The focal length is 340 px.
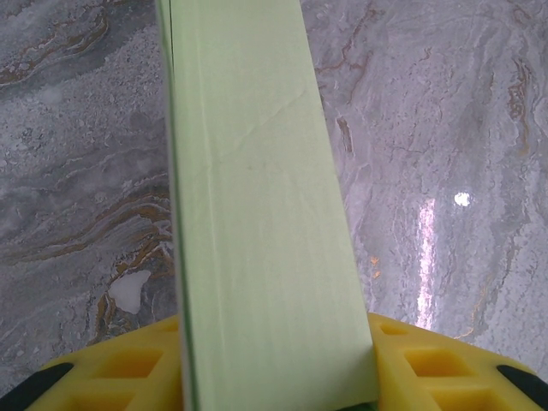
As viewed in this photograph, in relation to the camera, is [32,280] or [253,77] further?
[32,280]

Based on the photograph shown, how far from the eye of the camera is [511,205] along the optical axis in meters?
0.199

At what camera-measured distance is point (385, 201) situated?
0.634 feet

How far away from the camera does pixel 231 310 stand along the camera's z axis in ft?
0.214

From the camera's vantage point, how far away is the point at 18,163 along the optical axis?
0.184 meters

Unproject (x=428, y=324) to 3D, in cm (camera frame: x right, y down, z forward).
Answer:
(7.8, 6.1, 17.3)

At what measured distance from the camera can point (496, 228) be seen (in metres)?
0.193

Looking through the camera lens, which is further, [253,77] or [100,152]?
[100,152]

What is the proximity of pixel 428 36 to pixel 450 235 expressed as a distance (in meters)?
0.145

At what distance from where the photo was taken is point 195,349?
0.061 meters

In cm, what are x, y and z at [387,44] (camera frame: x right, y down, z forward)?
(7.5, -11.1, 23.0)

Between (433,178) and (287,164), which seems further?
(433,178)

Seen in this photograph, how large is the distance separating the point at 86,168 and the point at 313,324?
170 mm

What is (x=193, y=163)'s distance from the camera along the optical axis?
0.073m

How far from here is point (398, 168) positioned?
0.659ft

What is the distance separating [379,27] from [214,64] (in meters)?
0.197

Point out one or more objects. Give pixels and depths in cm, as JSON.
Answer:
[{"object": "box", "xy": [257, 214], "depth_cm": 7.3}]
